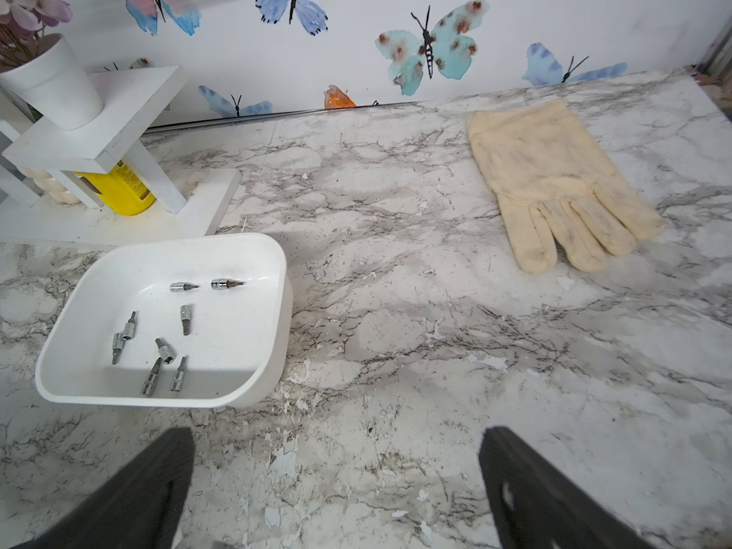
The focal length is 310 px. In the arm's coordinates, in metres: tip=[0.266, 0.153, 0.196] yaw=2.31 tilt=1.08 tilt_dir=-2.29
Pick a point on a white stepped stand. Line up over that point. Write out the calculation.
White stepped stand: at (136, 92)
Spot straight below the gripper: (377, 481)
Offset right in the picture ≈ -0.214 m
Offset up in the picture ≈ 0.319 m
Picture right, in the arm's axes = (cos(yaw), sin(yaw)) = (cos(2.31), sin(2.31)) = (-0.674, 0.739)
Picture up, in the arm's axes = (-sin(yaw), cos(yaw)) = (-0.739, -0.674)
Move = offset right × picture right + offset up × picture up = -0.214 × (-0.674, 0.739) + 0.319 × (-0.739, -0.674) = (-0.092, -0.373) m
New position = tip + move = (0.266, 0.153) + (-0.092, -0.373) = (0.174, -0.220) m
Distance to move = √((-0.092)² + (-0.373)²) = 0.384 m
Lined up before the move (within 0.02 m)? 0.384 ≥ 0.02, so no
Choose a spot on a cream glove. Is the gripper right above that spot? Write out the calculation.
Cream glove: at (562, 191)
Spot straight below the gripper: (377, 481)
Offset right in the picture ≈ 0.222 m
Offset up in the picture ≈ 0.247 m
Picture right, in the arm's axes = (cos(yaw), sin(yaw)) = (cos(2.31), sin(2.31)) = (-0.674, 0.739)
Picture up, in the arm's axes = (-sin(yaw), cos(yaw)) = (-0.739, -0.674)
Move = offset right × picture right + offset up × picture up = 0.222 × (-0.674, 0.739) + 0.247 × (-0.739, -0.674) = (-0.332, -0.002) m
New position = tip + move = (0.266, 0.153) + (-0.332, -0.002) = (-0.066, 0.151) m
Distance to move = √((-0.332)² + (-0.002)²) = 0.332 m
Lined up (within 0.02 m)? 0.332 ≥ 0.02, so no
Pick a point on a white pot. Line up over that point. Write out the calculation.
White pot: at (53, 84)
Spot straight below the gripper: (377, 481)
Offset right in the picture ≈ -0.253 m
Offset up in the picture ≈ 0.276 m
Picture right, in the arm's axes = (cos(yaw), sin(yaw)) = (cos(2.31), sin(2.31)) = (-0.674, 0.739)
Picture up, in the arm's axes = (-sin(yaw), cos(yaw)) = (-0.739, -0.674)
Move = offset right × picture right + offset up × picture up = -0.253 × (-0.674, 0.739) + 0.276 × (-0.739, -0.674) = (-0.033, -0.373) m
New position = tip + move = (0.266, 0.153) + (-0.033, -0.373) = (0.233, -0.220) m
Distance to move = √((-0.033)² + (-0.373)²) = 0.374 m
Lined up before the move (within 0.02 m)? 0.374 ≥ 0.02, so no
